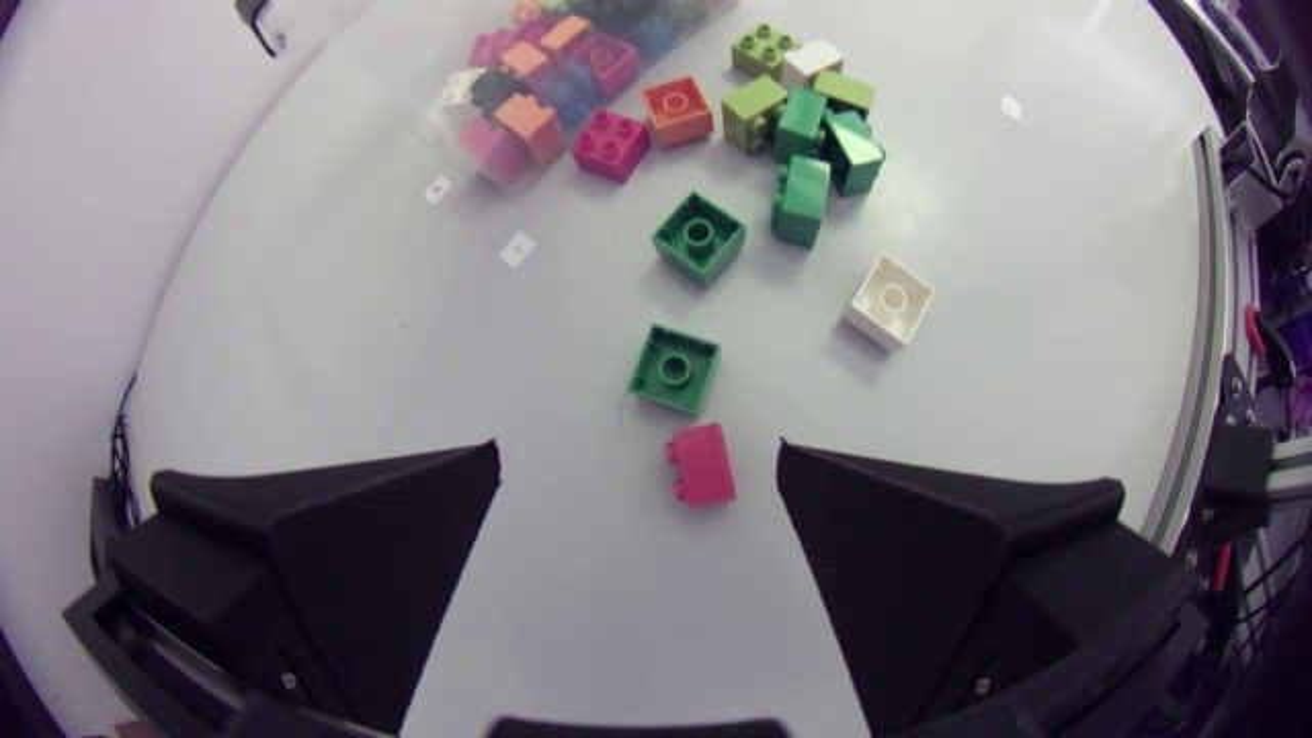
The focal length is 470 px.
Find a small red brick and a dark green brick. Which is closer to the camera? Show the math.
Small red brick: at (700, 462), depth ≈ 17.5 cm
Dark green brick: at (673, 370), depth ≈ 20.6 cm
Depths: 17.5 < 20.6
Closer to the camera: small red brick
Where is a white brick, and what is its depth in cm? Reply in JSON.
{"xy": [888, 302], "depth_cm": 18.5}
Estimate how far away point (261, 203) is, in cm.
33.4
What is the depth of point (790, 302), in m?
0.214
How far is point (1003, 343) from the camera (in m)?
0.185
